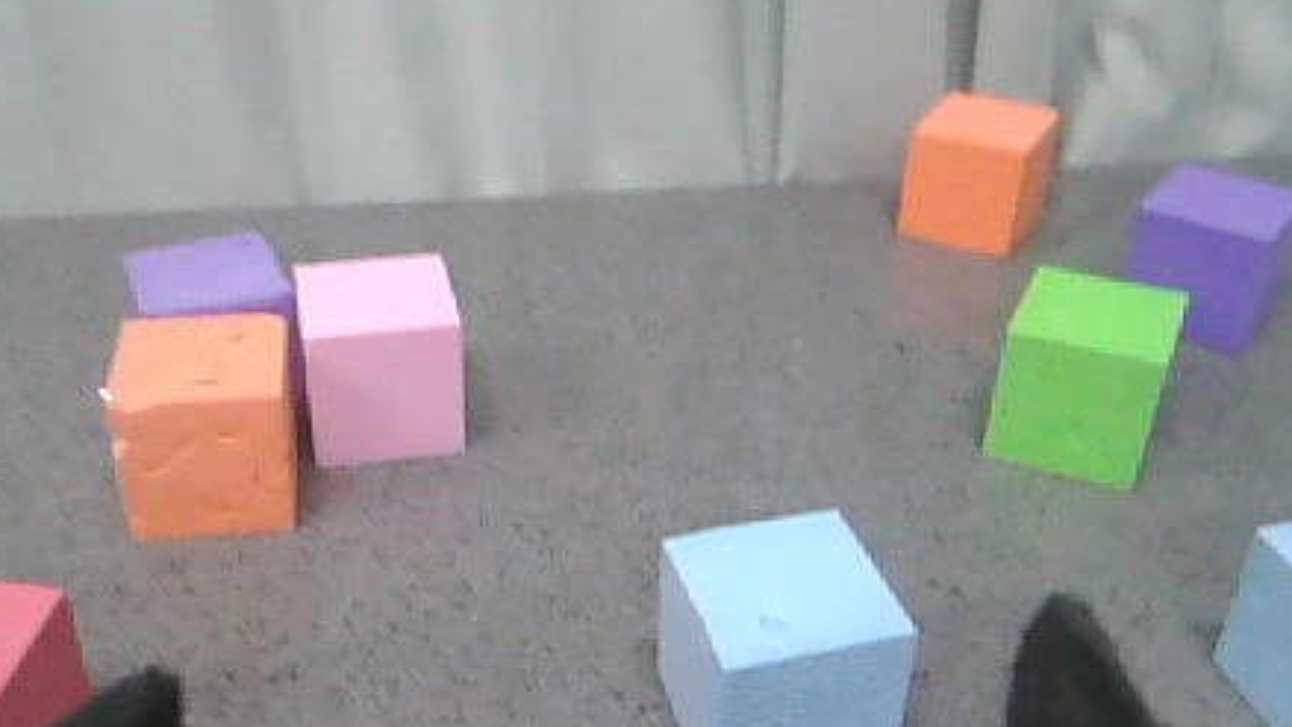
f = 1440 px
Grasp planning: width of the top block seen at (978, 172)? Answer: about 7.3 centimeters
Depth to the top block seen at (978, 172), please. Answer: about 72.0 centimeters
